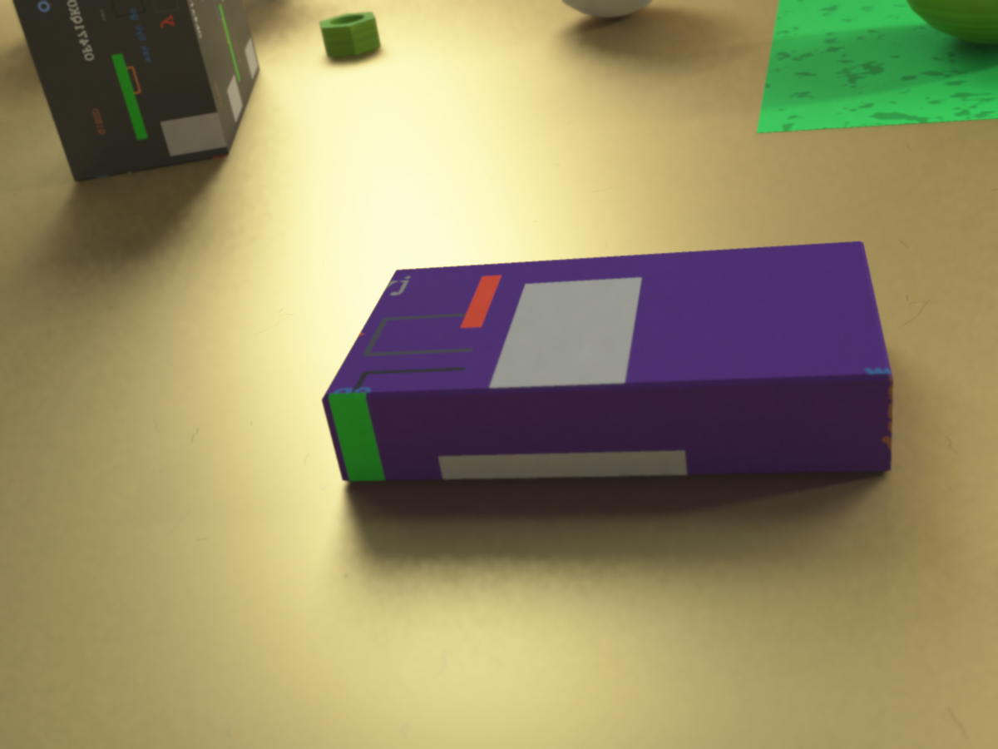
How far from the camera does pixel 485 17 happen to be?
22.35 inches

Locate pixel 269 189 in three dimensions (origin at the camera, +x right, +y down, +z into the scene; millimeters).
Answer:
(-78, -62, 393)

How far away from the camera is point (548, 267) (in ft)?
0.84

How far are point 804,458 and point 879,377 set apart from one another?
0.067ft

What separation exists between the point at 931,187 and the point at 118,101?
0.913ft

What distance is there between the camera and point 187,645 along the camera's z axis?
0.643ft

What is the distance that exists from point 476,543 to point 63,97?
0.946 feet

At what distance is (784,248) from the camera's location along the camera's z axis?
9.74 inches

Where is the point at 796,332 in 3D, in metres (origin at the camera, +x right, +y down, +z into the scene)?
(0.055, -0.008, 0.216)

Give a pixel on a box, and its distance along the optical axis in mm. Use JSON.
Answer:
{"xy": [620, 369], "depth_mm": 214}

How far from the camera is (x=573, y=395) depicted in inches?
8.32

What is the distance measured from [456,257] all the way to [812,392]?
0.458 ft

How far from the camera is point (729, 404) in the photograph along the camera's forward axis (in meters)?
0.21

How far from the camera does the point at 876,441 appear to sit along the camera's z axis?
205 millimetres

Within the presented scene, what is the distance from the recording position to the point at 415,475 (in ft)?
0.74

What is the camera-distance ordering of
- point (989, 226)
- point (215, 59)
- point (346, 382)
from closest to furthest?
point (346, 382)
point (989, 226)
point (215, 59)

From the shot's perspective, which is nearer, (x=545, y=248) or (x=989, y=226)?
(x=989, y=226)

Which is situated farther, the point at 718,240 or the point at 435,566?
the point at 718,240
